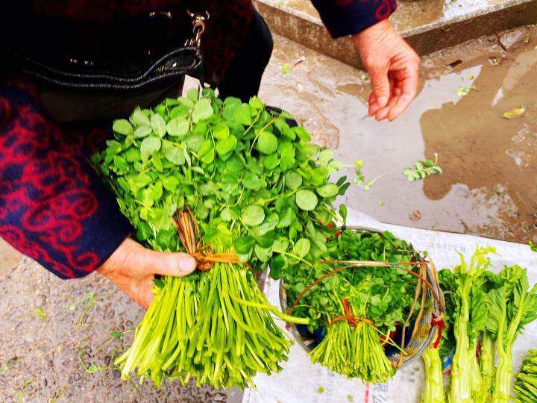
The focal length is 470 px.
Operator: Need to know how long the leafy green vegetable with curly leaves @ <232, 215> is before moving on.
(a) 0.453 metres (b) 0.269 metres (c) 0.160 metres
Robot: (b) 0.269 metres
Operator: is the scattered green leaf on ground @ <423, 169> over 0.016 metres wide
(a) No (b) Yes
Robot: (b) Yes
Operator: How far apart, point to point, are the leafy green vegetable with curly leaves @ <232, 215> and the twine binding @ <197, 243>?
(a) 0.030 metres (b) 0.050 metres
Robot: (b) 0.050 metres
